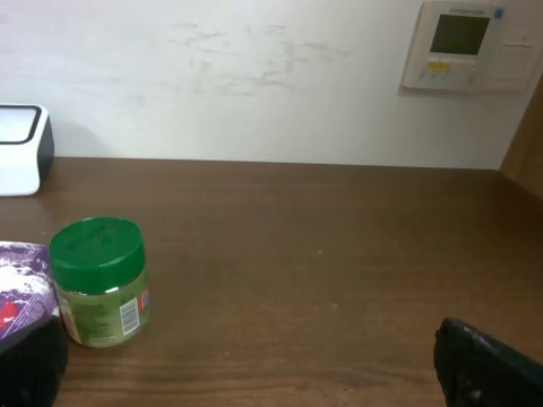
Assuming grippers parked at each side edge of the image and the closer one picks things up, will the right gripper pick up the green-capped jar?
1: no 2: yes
1

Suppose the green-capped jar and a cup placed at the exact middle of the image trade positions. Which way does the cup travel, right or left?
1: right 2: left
2

